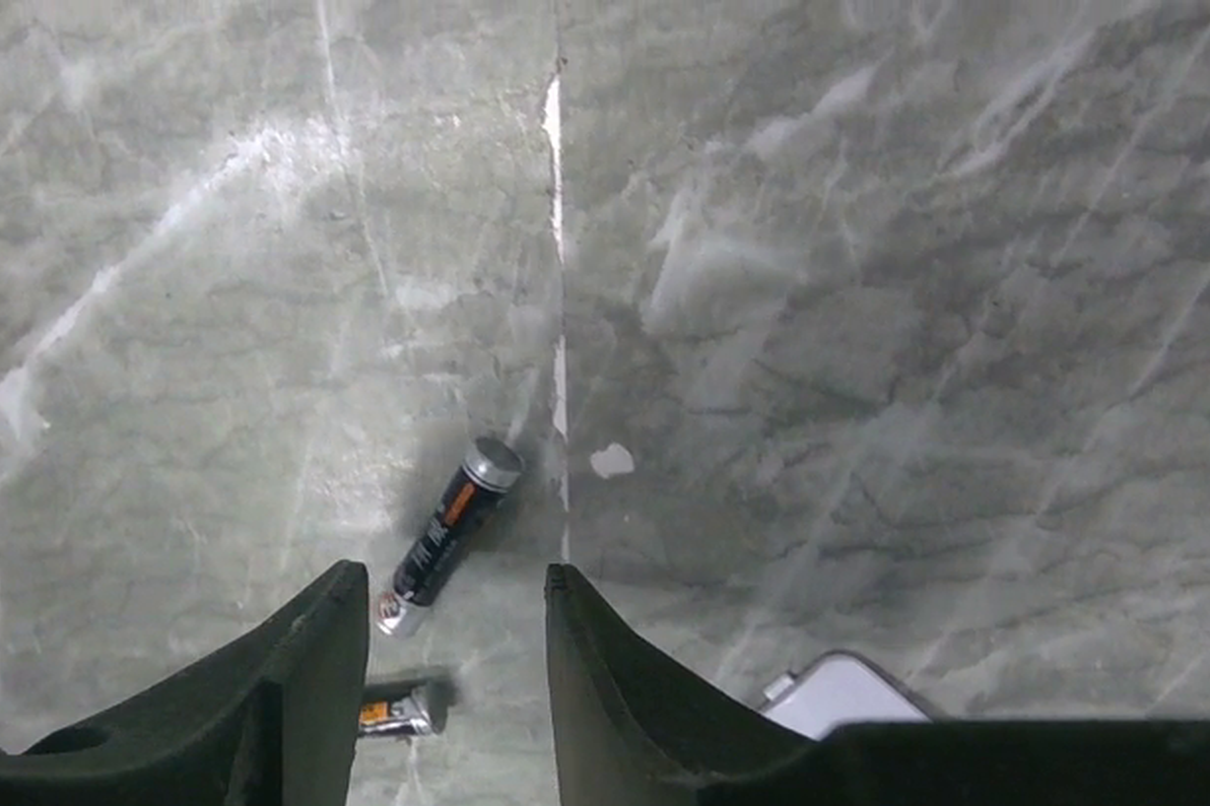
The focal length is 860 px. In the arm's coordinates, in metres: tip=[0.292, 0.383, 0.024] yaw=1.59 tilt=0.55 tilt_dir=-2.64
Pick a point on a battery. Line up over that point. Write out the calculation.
Battery: pixel (483, 481)
Where the gripper would land: (461, 561)
Offset right in the picture ≈ 0.004 m
Offset up in the picture ≈ 0.017 m
Picture right, in the arm's axes = (cos(yaw), sin(yaw)) = (cos(1.59), sin(1.59)) = (-0.019, 1.000)
Picture up, in the arm's axes = (-sin(yaw), cos(yaw)) = (-1.000, -0.019)
Move = offset right × picture right + offset up × picture up = 0.004 × (-0.019, 1.000) + 0.017 × (-1.000, -0.019) = (-0.017, 0.004) m
New position = tip + move = (0.292, 0.383) + (-0.017, 0.004) = (0.275, 0.387) m
Distance to move = √((-0.017)² + 0.004²) = 0.017 m
Lined up to begin with (within 0.02 m)? 0.017 < 0.02, so yes
